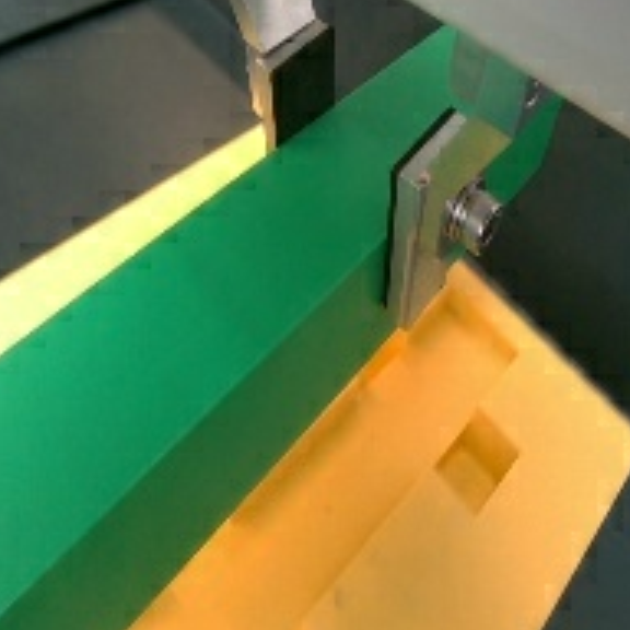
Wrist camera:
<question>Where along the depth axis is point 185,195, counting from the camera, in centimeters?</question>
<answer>About 27 centimeters from the camera.</answer>
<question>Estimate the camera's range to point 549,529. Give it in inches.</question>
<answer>Approximately 8 inches.</answer>
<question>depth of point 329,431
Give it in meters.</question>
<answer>I'd estimate 0.22 meters.</answer>
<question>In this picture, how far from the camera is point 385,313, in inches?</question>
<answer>Close to 5 inches.</answer>
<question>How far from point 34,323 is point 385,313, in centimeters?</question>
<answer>Around 16 centimeters, point to point.</answer>
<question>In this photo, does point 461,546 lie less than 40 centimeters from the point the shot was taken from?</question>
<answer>Yes</answer>
